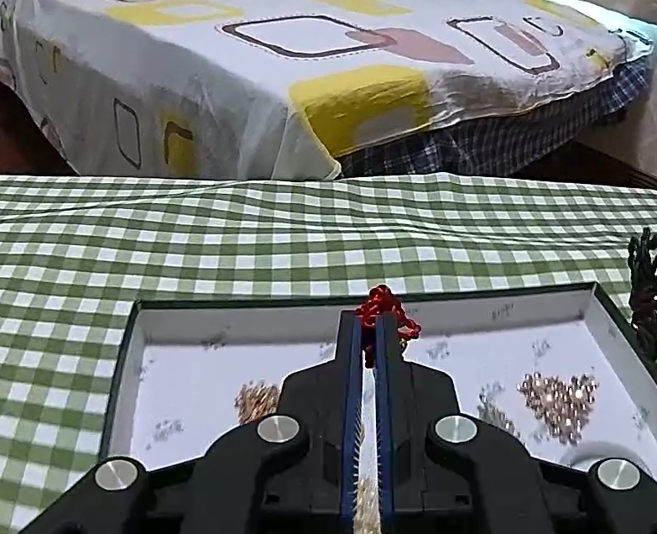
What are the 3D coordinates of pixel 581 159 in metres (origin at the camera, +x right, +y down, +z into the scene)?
(0.906, -0.367, 1.665)

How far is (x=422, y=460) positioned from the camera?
0.078 metres

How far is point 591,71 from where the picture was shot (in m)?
1.075

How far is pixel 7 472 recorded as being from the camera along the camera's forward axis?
23.9 cm

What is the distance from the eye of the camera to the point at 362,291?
38.7cm

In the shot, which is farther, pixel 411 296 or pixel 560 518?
pixel 411 296

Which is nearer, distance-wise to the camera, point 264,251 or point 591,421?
point 591,421

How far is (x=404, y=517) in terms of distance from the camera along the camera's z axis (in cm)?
6.9

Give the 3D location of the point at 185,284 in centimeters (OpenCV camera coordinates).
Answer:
(-10.8, 1.4, 37.9)

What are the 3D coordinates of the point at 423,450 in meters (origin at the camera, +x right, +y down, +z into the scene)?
(0.015, 0.030, 0.080)

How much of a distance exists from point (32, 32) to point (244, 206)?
3.593ft

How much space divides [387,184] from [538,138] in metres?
0.599

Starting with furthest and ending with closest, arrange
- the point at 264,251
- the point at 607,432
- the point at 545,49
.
the point at 545,49
the point at 264,251
the point at 607,432

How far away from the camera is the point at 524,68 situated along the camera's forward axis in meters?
0.888

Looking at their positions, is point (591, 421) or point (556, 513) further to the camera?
point (591, 421)

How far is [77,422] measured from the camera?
0.900 ft

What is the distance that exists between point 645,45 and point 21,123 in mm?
2253

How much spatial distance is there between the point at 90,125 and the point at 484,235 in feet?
2.675

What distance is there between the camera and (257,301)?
12.66 inches

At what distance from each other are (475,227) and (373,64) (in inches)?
10.86

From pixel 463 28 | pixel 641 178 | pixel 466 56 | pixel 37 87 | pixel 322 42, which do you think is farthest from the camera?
pixel 641 178

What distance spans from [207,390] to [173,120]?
1.597ft

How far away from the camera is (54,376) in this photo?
29.7cm
